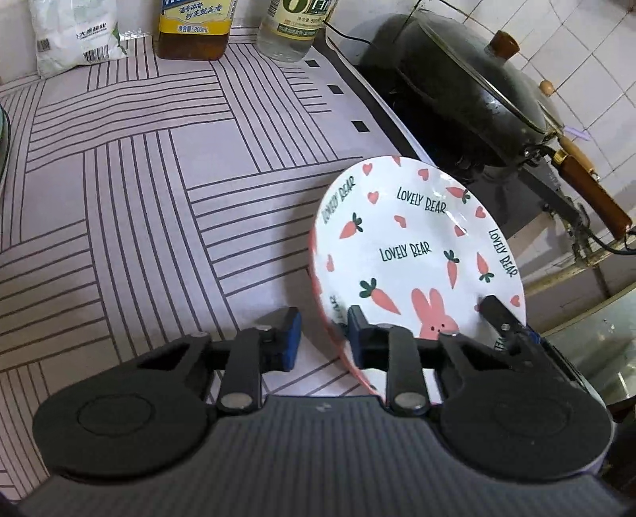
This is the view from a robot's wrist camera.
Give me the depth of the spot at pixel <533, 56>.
About 0.615 meters from the camera.

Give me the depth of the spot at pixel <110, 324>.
About 0.129 meters from the camera.

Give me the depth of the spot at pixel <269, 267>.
About 0.181 meters from the camera.

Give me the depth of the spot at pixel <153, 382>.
About 0.060 meters from the camera.

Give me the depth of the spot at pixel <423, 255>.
About 0.226 meters from the camera.

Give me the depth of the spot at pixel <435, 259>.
About 0.229 meters from the camera.

